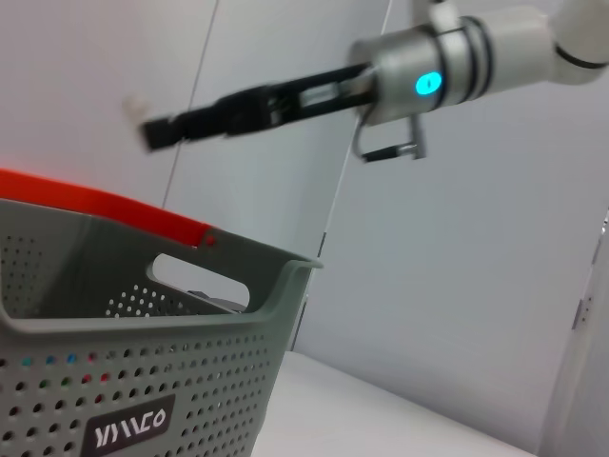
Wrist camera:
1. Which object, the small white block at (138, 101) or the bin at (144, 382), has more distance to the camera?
small white block
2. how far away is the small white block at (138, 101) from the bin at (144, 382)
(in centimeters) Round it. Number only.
35
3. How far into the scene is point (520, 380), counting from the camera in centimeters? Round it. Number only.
84
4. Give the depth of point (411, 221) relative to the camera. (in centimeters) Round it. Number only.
92
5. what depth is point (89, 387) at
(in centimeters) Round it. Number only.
26
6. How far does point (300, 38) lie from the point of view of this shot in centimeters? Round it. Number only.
76
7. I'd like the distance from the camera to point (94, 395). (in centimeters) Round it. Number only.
26
